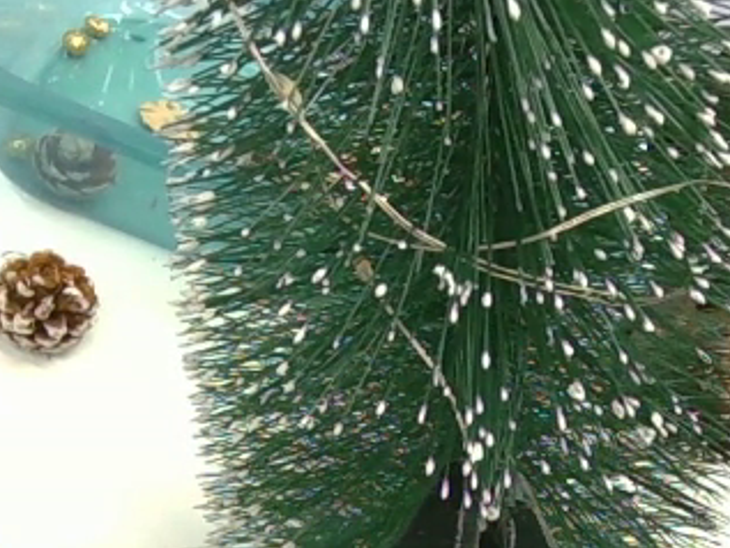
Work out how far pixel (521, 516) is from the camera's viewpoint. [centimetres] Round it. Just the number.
11
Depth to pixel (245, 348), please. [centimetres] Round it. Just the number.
13
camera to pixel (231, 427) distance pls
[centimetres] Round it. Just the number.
14
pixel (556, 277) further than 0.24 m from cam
No.
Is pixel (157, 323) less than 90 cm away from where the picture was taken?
Yes.
